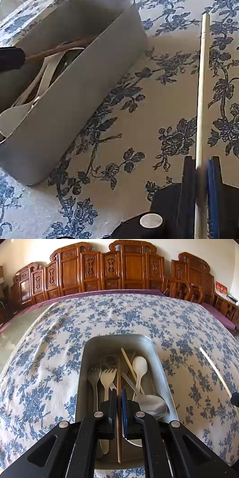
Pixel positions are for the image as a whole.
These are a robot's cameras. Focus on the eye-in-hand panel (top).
[request] How far is the bin at x=93, y=82 from me, looking through this camera (m)?
[reply] About 0.246 m
[request] So which is further, the point at x=57, y=35 or the point at x=20, y=98?
[reply] The point at x=57, y=35
[request] Please tell me the depth of the point at x=35, y=186 as seen from the camera. I need it in m.
[reply] About 0.227 m
[request] Is the point at x=172, y=46 in front of the point at x=190, y=119, as seen from the camera? Return a boolean.
[reply] False
[request] Distance of the point at x=104, y=112 from the lens (m)?
[reply] About 0.254 m
[request] If I drew a straight line from the point at x=20, y=98 to the bin at x=93, y=82, how long would it be (m)?
[reply] About 0.097 m
